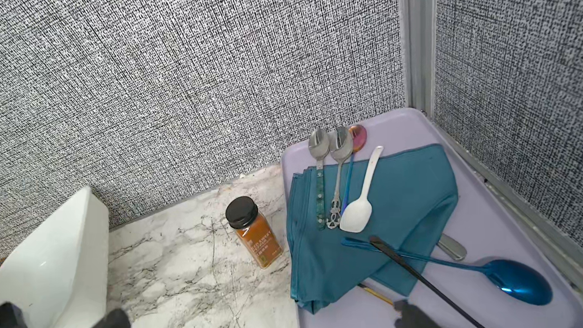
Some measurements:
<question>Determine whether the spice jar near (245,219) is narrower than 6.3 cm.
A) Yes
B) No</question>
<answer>A</answer>
